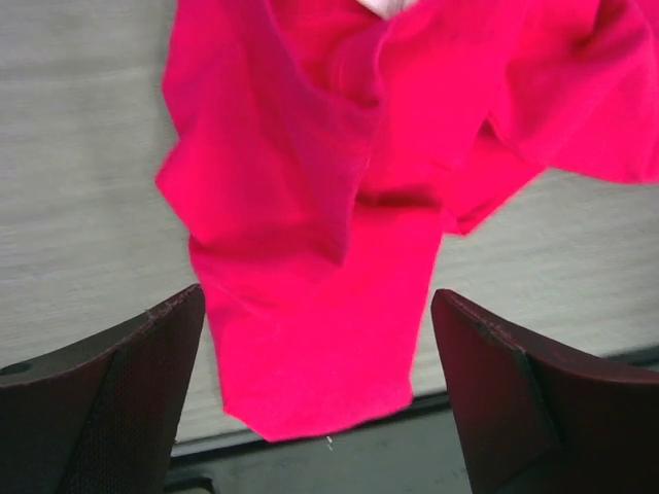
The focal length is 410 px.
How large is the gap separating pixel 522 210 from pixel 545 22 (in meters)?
0.10

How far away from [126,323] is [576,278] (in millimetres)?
272

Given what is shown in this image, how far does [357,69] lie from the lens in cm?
18.3

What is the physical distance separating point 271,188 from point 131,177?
7.3 centimetres

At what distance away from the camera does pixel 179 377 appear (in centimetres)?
12.3

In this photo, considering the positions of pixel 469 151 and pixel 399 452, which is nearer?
pixel 469 151

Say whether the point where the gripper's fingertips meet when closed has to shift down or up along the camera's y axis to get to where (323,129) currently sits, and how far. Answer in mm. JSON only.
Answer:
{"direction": "up", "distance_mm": 76}

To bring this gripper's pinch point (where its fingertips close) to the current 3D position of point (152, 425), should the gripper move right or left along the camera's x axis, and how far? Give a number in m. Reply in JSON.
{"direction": "left", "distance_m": 0.042}

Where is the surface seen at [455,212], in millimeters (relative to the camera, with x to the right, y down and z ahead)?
(71, -21, 229)

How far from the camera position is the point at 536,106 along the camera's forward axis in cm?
20.1

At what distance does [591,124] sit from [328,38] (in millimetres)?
146

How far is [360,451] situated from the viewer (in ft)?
0.92

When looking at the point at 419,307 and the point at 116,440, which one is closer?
the point at 116,440

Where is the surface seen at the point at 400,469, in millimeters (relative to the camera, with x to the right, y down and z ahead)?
(50, 160, 291)

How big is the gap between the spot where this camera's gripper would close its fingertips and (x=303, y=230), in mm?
78

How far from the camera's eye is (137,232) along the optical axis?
0.22m

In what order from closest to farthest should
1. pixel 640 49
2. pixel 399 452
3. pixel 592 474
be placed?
pixel 592 474 < pixel 640 49 < pixel 399 452

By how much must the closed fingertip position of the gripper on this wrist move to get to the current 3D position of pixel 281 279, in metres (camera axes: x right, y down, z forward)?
(-0.025, -0.001, 0.083)

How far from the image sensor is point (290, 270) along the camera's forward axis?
0.23 meters

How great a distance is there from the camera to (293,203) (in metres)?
0.22

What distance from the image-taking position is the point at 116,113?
19.9 centimetres

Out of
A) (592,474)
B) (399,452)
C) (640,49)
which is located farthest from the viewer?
(399,452)

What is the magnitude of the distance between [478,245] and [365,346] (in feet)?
0.31

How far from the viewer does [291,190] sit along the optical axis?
21.4 cm

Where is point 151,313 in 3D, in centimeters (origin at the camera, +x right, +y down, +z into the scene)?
(-5.1, 1.8, 11.5)

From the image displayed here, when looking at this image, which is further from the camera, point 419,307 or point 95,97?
point 419,307

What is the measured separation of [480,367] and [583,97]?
0.539 feet
